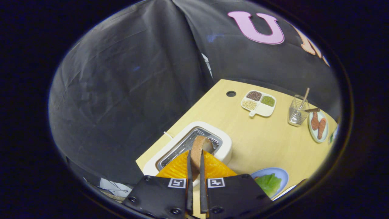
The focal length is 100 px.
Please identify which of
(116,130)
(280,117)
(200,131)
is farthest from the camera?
(116,130)

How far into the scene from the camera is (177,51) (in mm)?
539

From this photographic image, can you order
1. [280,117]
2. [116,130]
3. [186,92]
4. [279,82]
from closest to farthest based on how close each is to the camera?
[280,117] < [279,82] < [116,130] < [186,92]

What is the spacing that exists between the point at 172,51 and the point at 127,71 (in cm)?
32.4

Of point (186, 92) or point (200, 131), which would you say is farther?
point (186, 92)

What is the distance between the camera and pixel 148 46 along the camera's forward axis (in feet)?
1.37

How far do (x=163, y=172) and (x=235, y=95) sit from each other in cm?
50.5

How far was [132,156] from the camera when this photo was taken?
24.28 inches

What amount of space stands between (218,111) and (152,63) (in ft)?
1.66

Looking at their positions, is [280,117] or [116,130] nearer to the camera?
[280,117]

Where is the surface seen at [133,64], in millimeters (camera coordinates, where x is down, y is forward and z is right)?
(-325, 428, -372)

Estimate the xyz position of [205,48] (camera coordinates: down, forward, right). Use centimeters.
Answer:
(-53.4, 57.8, 5.2)

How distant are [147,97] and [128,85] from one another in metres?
0.16

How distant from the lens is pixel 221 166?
0.09 metres

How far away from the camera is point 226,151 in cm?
15.4

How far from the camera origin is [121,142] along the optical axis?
0.53 meters

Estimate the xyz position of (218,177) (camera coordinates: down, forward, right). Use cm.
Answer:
(6.8, 7.3, 1.9)

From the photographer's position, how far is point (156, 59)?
1.621 feet

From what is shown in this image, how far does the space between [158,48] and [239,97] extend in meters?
0.59

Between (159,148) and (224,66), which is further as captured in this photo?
(224,66)

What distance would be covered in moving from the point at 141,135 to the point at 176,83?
1.622 ft

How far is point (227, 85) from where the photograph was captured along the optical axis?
58.2cm

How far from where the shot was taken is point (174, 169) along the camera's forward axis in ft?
0.28
